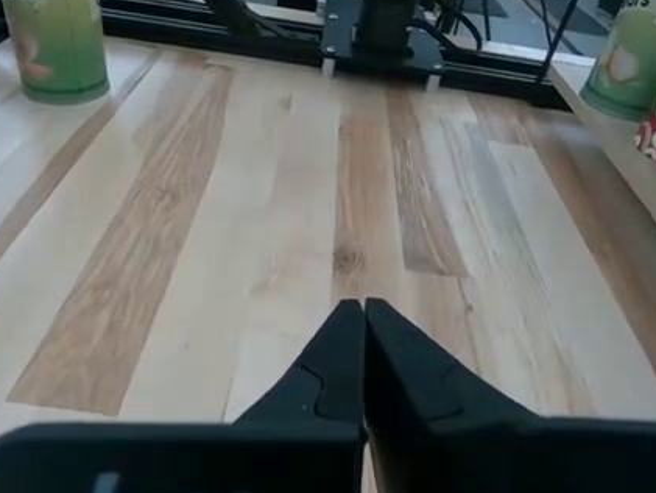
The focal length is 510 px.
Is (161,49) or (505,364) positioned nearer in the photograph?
(505,364)

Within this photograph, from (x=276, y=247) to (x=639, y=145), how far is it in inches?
10.91

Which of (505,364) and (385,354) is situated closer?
(385,354)

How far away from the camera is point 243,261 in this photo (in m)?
0.292

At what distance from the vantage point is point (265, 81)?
1.579 feet

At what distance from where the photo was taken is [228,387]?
9.00 inches

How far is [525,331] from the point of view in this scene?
28.5 centimetres

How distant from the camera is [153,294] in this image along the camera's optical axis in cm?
26.3

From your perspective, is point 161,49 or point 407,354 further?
point 161,49

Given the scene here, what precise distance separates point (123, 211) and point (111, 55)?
24.8 cm

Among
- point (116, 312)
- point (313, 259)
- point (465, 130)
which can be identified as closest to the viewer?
point (116, 312)

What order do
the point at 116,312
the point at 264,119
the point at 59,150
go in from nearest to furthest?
the point at 116,312
the point at 59,150
the point at 264,119

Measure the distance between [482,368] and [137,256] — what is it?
0.639 ft

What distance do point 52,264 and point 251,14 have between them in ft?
1.125

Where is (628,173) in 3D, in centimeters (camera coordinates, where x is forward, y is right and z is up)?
(35.9, 20.9, 5.1)

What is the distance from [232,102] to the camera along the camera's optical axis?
1.448ft

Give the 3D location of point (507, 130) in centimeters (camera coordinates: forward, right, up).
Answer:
(47.7, 16.6, 10.8)

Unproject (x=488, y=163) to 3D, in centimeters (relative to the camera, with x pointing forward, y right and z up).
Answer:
(42.5, 13.3, 6.9)

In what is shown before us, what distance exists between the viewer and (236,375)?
23.4 centimetres

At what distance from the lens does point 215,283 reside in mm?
276

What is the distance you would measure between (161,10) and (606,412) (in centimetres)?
53.4

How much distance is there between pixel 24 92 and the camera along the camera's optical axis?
39.7cm

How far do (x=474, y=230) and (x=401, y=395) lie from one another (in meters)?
0.295
